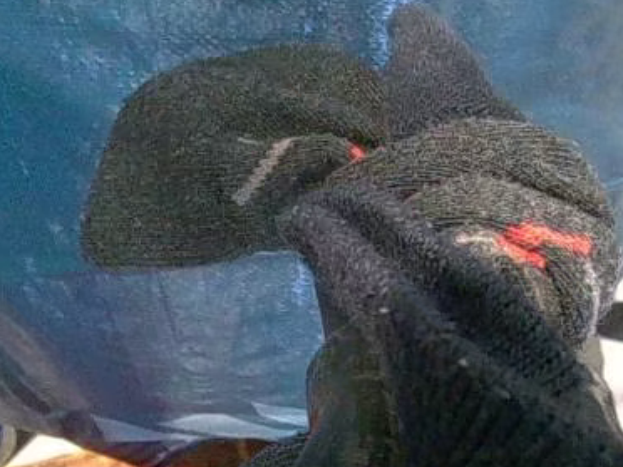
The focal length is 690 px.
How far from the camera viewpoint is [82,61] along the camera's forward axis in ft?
0.790

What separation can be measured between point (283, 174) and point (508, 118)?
3.5 centimetres

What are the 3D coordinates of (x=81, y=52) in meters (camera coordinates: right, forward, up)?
(-0.073, 0.238, 0.058)

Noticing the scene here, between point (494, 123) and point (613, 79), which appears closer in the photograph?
point (494, 123)

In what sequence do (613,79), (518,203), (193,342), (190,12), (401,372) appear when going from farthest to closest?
(193,342), (613,79), (190,12), (518,203), (401,372)

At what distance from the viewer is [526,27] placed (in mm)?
272

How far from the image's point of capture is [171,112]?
0.114 metres

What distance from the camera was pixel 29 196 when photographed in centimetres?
29.6

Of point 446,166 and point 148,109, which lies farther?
point 148,109

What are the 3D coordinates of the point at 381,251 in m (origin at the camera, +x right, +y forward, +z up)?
(0.007, 0.074, -0.002)

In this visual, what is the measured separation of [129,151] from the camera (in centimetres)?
11.6

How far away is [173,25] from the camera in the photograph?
23.4cm

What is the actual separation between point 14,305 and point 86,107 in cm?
15.5

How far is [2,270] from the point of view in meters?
0.340

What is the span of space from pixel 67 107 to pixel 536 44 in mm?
183

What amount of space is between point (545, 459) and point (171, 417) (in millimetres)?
484

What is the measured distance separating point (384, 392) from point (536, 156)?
42mm

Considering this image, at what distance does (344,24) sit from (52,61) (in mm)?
96

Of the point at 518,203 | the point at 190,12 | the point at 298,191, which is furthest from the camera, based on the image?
the point at 190,12

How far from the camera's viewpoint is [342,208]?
8.2cm

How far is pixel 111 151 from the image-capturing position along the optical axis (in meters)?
0.117

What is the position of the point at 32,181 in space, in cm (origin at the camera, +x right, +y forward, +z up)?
(-10.9, 28.8, 2.0)
